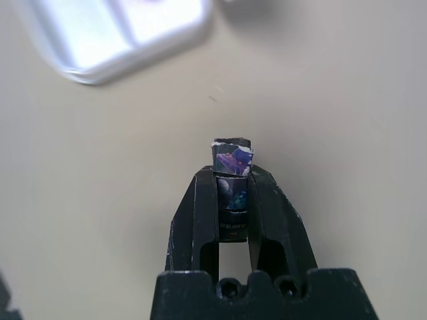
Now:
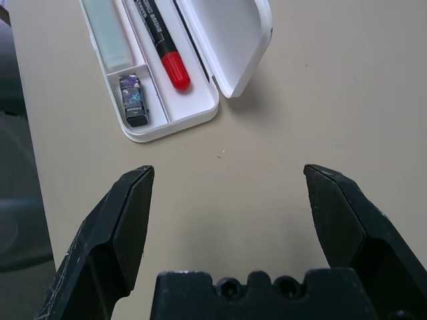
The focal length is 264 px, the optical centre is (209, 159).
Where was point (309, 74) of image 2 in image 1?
out of view
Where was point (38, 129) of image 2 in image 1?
out of view
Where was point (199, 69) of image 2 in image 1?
out of view
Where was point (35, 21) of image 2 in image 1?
out of view
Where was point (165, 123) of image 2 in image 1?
[125, 48]
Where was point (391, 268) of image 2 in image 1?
on the gripper
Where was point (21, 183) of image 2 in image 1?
out of view
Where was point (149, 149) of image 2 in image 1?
[107, 93]
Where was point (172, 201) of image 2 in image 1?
[152, 169]
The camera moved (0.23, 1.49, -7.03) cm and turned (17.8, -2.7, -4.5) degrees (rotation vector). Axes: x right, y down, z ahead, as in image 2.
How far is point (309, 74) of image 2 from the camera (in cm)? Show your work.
Same point in image 1: out of view, so can't triangulate
Estimated depth: about 24.6 cm
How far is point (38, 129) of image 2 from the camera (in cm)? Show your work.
Same point in image 1: out of view, so can't triangulate
Estimated depth: about 21.8 cm
